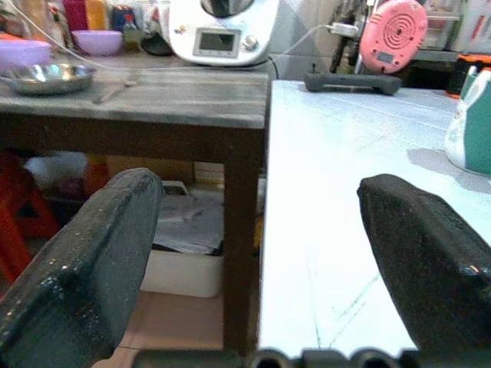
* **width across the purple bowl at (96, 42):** 0.07 m
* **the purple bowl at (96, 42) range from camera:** 0.91 m
